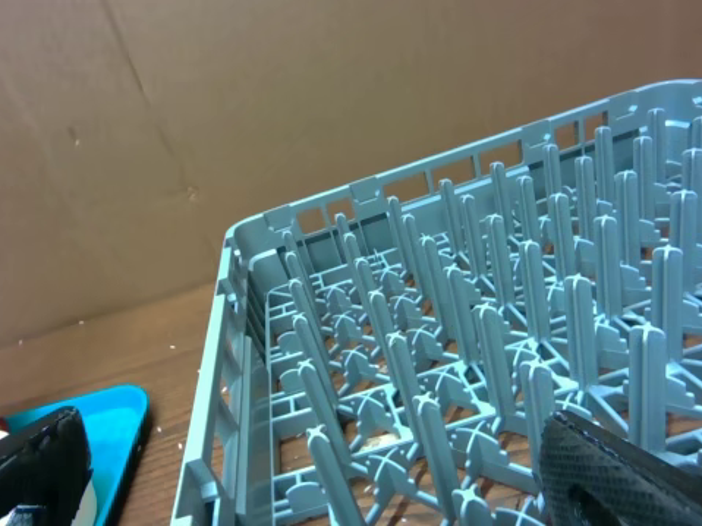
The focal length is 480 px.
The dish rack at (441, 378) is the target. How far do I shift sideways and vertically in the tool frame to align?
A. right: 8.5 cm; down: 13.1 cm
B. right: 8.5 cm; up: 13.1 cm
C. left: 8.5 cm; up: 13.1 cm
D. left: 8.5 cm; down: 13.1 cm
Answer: A
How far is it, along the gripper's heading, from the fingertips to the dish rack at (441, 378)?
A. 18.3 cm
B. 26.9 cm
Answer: A
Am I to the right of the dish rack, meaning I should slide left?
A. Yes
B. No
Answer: B
